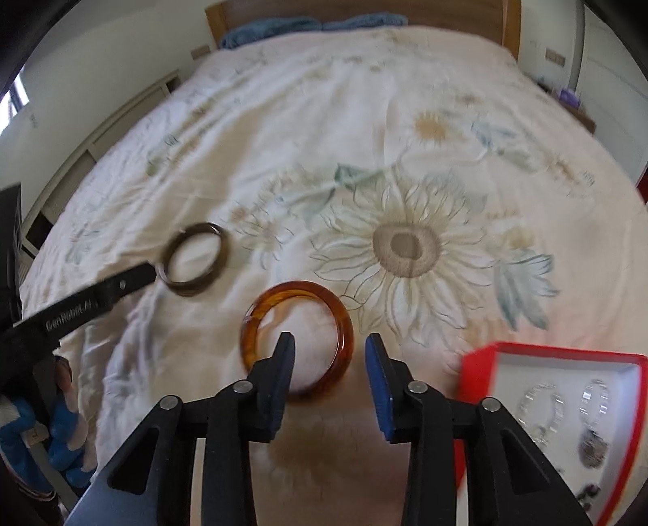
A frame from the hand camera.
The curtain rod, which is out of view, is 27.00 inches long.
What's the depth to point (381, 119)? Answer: 10.9 inches
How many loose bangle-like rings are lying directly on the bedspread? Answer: There are two rings lying directly on the bedspread.
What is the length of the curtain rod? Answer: The curtain rod is 27.00 inches long.
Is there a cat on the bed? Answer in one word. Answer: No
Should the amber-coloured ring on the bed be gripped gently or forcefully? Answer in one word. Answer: Gently
